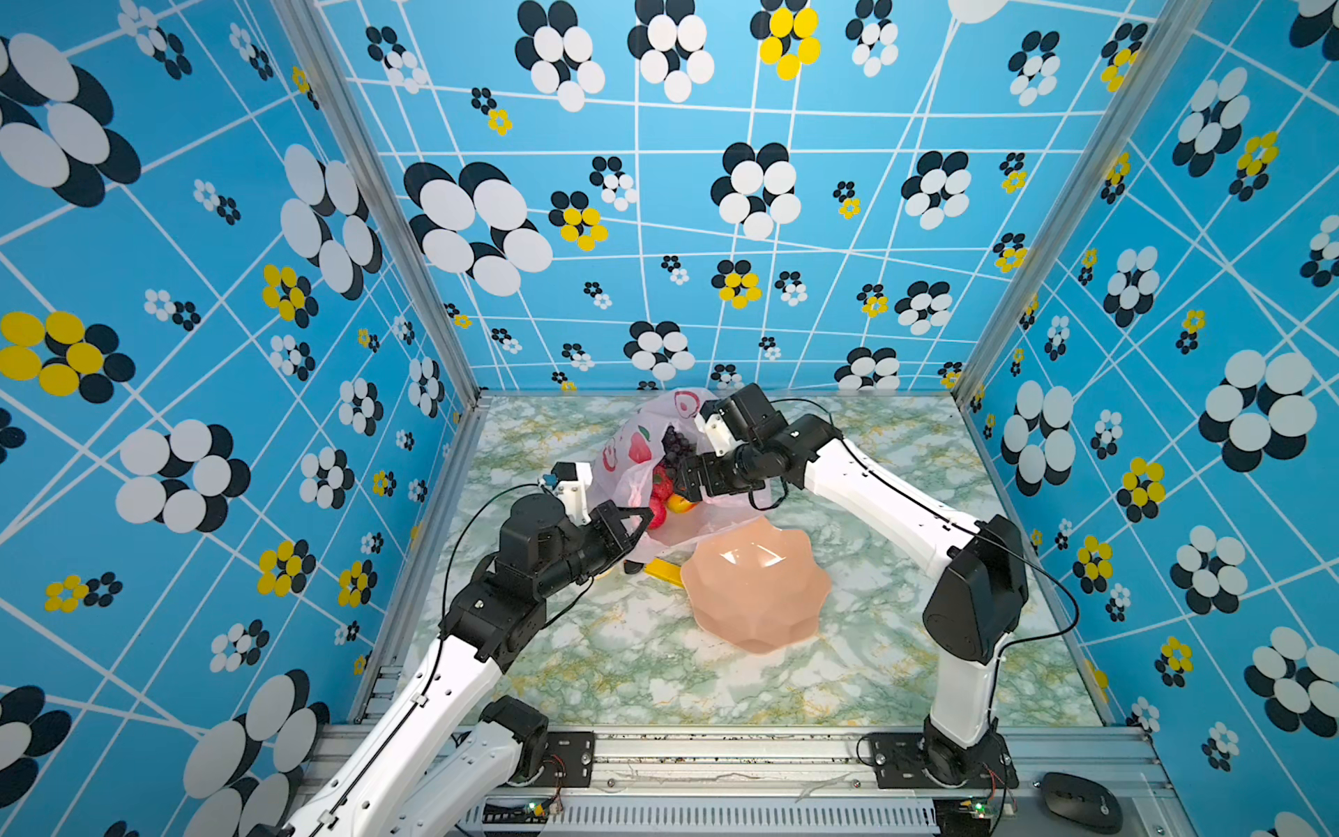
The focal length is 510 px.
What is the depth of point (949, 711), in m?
0.624
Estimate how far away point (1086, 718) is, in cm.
79.0
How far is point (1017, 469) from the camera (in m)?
1.071
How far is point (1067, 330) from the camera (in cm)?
93.5
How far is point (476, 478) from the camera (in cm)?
108.2
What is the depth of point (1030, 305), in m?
1.030
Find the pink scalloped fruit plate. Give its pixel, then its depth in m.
(760, 586), 0.927 m
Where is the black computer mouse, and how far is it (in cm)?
(1060, 789), 71.2 cm
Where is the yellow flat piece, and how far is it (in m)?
(664, 570), 0.937 m
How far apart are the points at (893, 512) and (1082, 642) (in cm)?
66.5
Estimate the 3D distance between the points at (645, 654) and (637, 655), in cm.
1.4
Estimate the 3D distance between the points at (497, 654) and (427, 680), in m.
0.062
